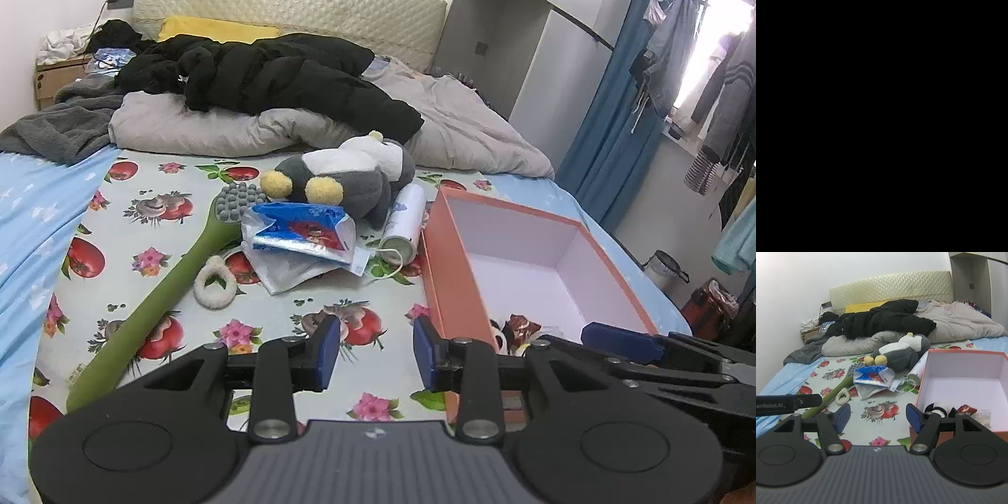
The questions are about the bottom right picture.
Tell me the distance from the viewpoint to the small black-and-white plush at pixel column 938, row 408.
About 345 mm from the camera.

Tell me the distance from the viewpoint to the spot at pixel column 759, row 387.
About 1087 mm from the camera.

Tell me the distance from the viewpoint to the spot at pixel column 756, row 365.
About 1057 mm from the camera.

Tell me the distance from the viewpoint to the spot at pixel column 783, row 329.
About 1440 mm from the camera.

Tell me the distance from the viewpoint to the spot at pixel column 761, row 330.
About 1096 mm from the camera.

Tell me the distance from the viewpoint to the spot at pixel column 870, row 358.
About 614 mm from the camera.

